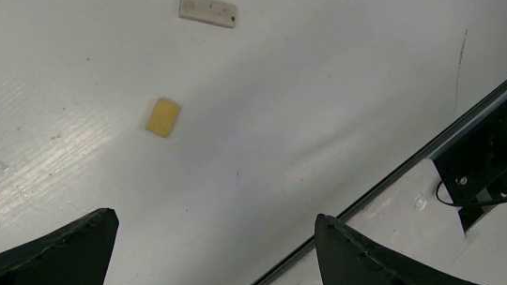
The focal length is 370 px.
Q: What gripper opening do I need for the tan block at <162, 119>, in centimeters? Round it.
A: 2 centimeters
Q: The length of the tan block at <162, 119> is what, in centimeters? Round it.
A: 3 centimeters
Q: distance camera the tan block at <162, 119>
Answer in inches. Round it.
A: 14 inches
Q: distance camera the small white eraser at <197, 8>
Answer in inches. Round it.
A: 14 inches
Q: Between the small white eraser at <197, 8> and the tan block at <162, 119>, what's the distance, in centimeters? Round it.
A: 11 centimeters
